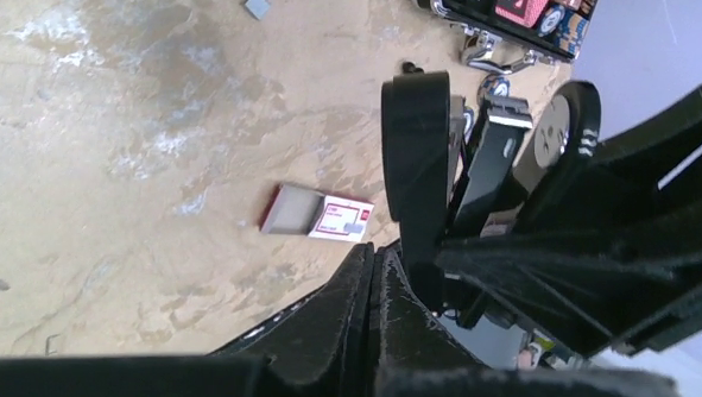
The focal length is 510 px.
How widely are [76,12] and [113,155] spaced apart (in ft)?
0.265

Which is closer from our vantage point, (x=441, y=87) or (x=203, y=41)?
(x=441, y=87)

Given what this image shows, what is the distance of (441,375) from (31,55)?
28.6cm

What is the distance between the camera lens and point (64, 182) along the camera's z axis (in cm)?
29.5

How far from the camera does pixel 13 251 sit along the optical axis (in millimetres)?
293

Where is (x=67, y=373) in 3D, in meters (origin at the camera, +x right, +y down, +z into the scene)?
(-0.018, 0.011, 0.035)

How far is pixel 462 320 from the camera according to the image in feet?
0.875

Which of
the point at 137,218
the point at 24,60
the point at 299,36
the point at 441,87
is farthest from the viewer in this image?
the point at 299,36

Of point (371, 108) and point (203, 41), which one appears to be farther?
point (371, 108)

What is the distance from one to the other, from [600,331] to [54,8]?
0.292 metres

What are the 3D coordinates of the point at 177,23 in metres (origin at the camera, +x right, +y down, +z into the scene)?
(-0.098, -0.100, 0.296)

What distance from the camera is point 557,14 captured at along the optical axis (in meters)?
0.529

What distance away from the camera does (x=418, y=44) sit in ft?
1.446

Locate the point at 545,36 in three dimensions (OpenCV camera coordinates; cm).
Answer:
(22.1, -18.4, 55.1)

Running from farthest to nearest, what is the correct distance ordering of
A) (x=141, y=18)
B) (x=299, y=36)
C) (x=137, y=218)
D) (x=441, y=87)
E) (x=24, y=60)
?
(x=299, y=36) → (x=137, y=218) → (x=141, y=18) → (x=24, y=60) → (x=441, y=87)

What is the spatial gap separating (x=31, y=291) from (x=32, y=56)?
13.5 centimetres

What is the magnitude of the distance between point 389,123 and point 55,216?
0.215 meters

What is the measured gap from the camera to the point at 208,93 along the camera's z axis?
1.076 feet

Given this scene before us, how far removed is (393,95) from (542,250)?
3.36 inches

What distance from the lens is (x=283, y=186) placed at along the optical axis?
1.314ft

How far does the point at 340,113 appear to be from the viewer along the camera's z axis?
414 millimetres

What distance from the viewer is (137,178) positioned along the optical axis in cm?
32.2

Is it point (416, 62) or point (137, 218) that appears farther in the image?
point (416, 62)
